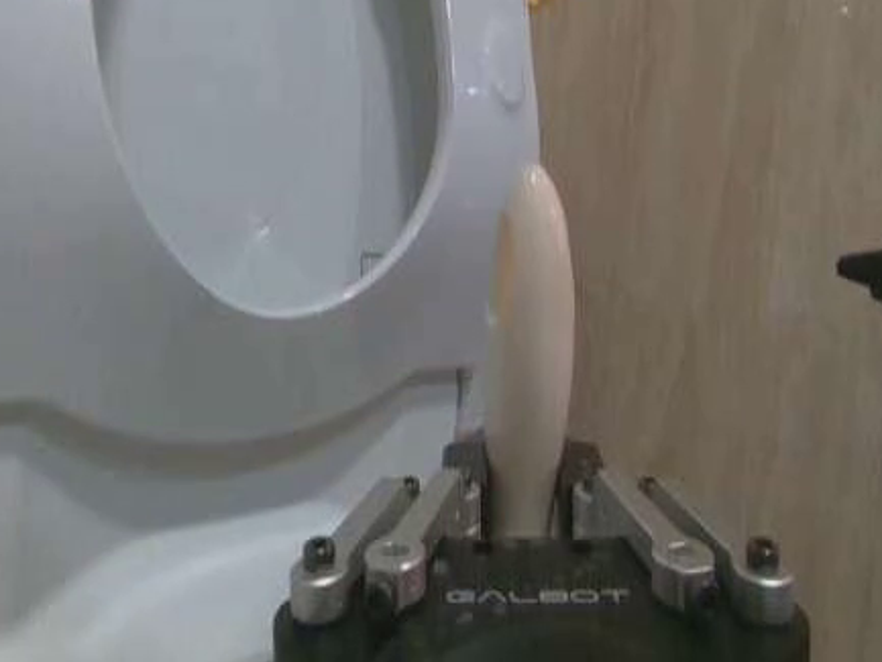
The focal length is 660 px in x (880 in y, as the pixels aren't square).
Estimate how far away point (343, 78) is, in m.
0.447
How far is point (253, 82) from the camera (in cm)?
40.9
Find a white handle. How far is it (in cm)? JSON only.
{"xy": [526, 349], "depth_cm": 16.9}
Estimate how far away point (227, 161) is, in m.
0.399
